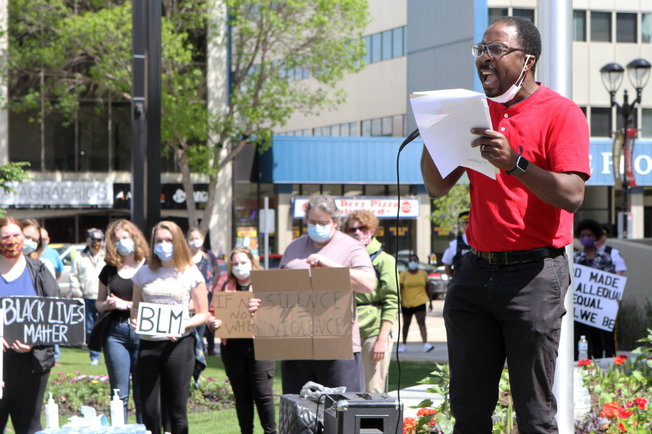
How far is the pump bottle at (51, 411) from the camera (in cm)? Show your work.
Opposite edges: (51, 392), (52, 429)
Real span ≈ 18.4 cm
Span in the image = √((52 - 51)² + (429 - 392)²) = 37 px
Focal length ≈ 1480 px
Distance = focal length · real span / span in the image = 1480 · 18.4 / 37 = 736.0 cm
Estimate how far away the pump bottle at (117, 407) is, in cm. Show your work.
Opposite edges: (115, 388), (118, 426)
Real span ≈ 18.9 cm
Span in the image = √((118 - 115)² + (426 - 388)²) = 38 px
Distance = focal length · real span / span in the image = 1480 · 18.9 / 38 = 736.1 cm
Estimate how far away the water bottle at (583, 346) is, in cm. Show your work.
Opposite edges: (582, 335), (582, 360)
Real span ≈ 24.3 cm
Span in the image = 360 - 335 = 25 px
Distance = focal length · real span / span in the image = 1480 · 24.3 / 25 = 1438.6 cm
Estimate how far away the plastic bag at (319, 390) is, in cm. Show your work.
Opposite edges: (303, 386), (344, 392)
Real span ≈ 23.5 cm
Span in the image = √((344 - 303)² + (392 - 386)²) = 41 px
Distance = focal length · real span / span in the image = 1480 · 23.5 / 41 = 848.3 cm
